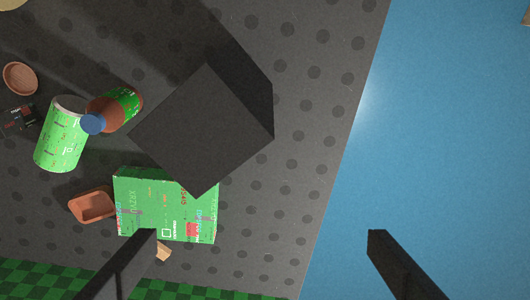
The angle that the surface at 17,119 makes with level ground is 90°.
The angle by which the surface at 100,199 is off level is 0°.
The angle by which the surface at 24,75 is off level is 0°.
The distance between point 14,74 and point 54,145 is 5.6 inches.
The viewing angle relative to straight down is 24°.
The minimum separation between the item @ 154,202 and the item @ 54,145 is 2.5 inches.
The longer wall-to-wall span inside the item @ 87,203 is 2.9 inches.
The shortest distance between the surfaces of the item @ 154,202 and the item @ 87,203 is 0.3 inches.
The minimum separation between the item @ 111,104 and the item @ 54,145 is 0.8 inches.
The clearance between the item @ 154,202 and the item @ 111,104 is 4.0 inches.
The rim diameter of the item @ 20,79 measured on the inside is 2.0 inches.
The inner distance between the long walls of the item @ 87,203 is 1.8 inches.
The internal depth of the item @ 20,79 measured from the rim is 0.3 inches.
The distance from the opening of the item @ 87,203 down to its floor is 0.5 inches.
